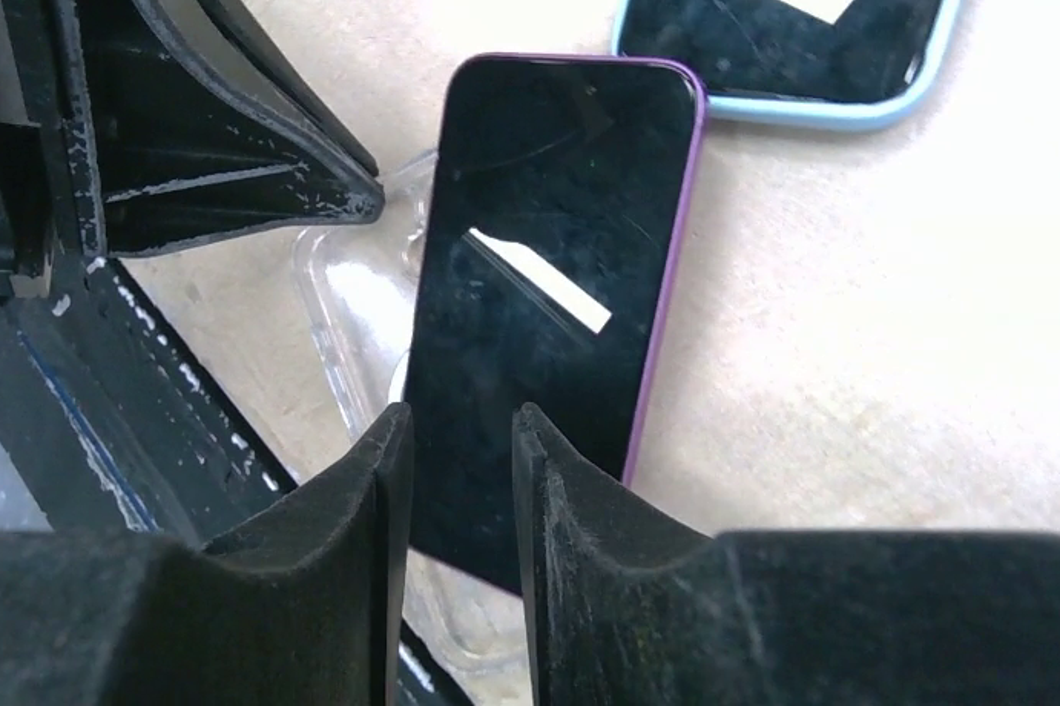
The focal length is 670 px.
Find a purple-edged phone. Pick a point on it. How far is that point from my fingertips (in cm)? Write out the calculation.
Where the fingertips would meet: pixel (462, 416), depth ≈ 15.0 cm
Purple-edged phone: pixel (572, 129), depth ≈ 16.7 cm
Forward = object depth - fingertip depth = 16.7 - 15.0 = 1.7 cm
Right of the fingertips ≈ 2.8 cm
Down from the fingertips ≈ -7.0 cm
Total distance = sqrt(forward^2 + right^2 + down^2) = sqrt(1.7^2 + 2.8^2 + (-7.0)^2) = 7.7 cm
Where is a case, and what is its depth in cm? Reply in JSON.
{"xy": [829, 115], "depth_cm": 15.3}
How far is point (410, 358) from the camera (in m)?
0.196
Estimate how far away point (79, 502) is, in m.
0.287
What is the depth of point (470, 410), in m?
0.189
